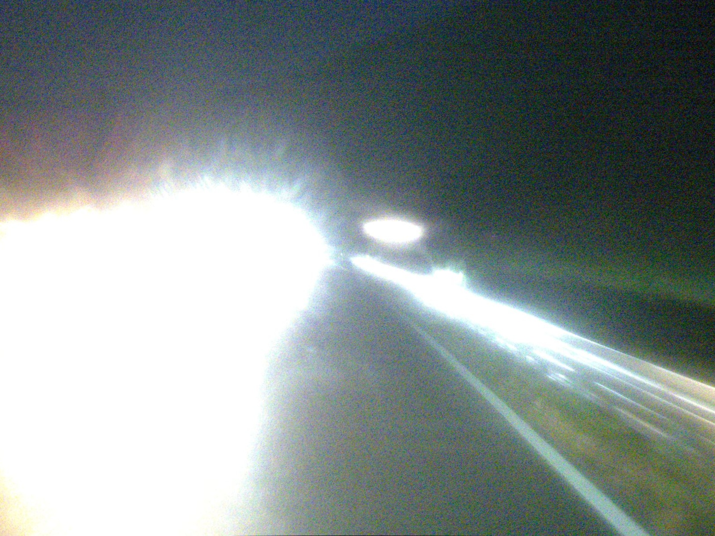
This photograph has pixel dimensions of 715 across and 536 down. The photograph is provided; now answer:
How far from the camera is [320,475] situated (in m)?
10.3

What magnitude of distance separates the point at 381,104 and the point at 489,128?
18.5 feet

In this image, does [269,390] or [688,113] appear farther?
[688,113]

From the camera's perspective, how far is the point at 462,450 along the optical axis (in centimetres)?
1162

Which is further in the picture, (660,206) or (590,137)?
(590,137)

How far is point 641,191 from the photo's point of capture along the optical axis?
35391 millimetres

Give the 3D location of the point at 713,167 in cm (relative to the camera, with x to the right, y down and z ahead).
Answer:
(646, -181, 2777)

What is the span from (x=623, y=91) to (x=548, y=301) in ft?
26.8

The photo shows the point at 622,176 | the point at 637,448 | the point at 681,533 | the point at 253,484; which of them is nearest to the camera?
the point at 681,533

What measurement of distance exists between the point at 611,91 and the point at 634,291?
1297 cm

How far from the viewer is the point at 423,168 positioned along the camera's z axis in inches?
3095

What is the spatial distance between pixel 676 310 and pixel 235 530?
1233 cm

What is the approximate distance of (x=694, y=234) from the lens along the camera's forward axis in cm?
2651

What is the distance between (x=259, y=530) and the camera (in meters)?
8.24

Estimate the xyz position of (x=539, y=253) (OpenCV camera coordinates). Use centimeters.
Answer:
(506, -40, 4261)

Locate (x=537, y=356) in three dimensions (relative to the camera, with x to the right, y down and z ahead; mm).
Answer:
(2071, 1008, 17580)

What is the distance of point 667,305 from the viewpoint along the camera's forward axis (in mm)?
19541

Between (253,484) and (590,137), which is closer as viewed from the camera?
(253,484)

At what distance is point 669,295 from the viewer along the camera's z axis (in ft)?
73.1

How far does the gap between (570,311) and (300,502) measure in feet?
59.6

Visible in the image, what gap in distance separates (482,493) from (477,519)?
943mm

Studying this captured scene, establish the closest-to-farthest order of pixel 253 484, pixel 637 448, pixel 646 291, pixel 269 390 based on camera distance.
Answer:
pixel 253 484
pixel 637 448
pixel 269 390
pixel 646 291

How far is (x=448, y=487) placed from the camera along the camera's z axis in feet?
32.3
